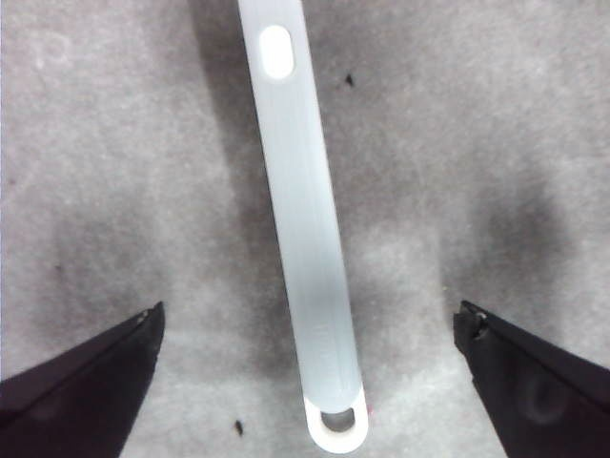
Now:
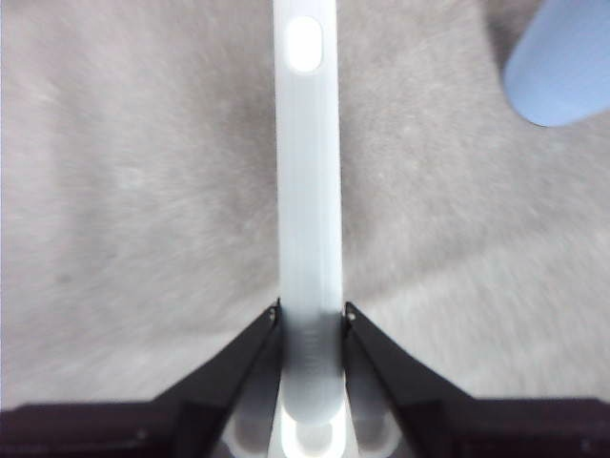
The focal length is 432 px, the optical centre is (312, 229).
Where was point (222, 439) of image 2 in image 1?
on the gripper
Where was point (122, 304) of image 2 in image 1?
[29, 262]
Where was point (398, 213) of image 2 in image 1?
[506, 148]
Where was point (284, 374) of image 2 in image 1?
moved
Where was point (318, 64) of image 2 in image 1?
moved
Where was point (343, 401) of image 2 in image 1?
moved
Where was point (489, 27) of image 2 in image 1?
out of view
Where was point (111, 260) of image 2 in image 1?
[14, 188]
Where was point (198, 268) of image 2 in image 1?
[158, 213]
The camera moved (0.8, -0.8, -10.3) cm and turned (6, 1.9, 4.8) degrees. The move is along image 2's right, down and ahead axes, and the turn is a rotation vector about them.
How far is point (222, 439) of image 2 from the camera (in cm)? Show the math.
Same point in image 1: it moves with the camera, so can't triangulate
Depth: about 7.5 cm
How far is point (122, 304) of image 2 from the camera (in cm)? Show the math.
Same point in image 1: (29, 262)
Lens distortion: small
With the camera's turn undone = (29, 262) rotated by (-6, -1.9, -4.8) degrees = (9, 335)
Disparity in x = 9 - 122 = -113 px
Pixels from centre = 9 - 312 = -303 px
Depth = (focal length * move right - pixels from centre * move ahead) / disparity = (432 * 0.8 - (-303) * (-10.3)) / (-113) = (345.6 - 3120.9) / (-113) = -2775.3 / (-113) = 24.6 cm
